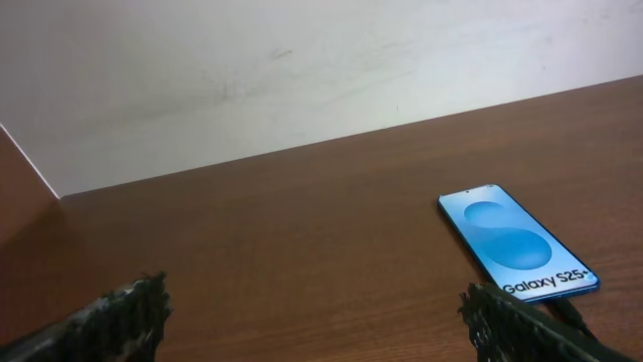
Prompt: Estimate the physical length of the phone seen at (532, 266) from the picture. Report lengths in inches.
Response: about 6.0 inches

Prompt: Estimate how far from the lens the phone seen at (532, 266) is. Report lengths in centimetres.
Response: about 27.8 centimetres

